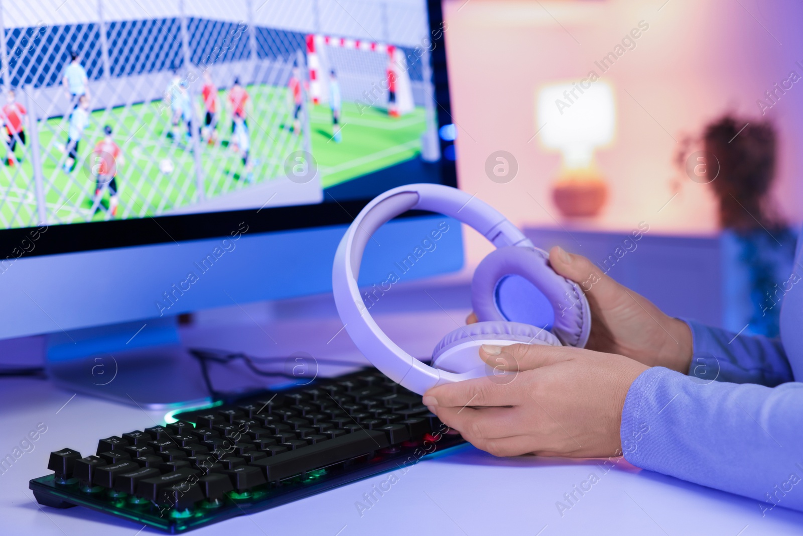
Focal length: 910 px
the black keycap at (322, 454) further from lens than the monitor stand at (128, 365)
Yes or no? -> No
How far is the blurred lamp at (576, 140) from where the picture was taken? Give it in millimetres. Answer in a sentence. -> Looking through the camera, the blurred lamp at (576, 140) is about 2640 millimetres away.
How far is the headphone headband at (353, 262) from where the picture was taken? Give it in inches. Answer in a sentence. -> Measured from the camera, the headphone headband at (353, 262) is 24.8 inches away.
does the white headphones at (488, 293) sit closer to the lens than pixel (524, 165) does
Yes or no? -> Yes
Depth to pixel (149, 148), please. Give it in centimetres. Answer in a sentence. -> Pixel (149, 148) lies at roughly 80.9 centimetres from the camera.
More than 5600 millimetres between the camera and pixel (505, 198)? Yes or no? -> No
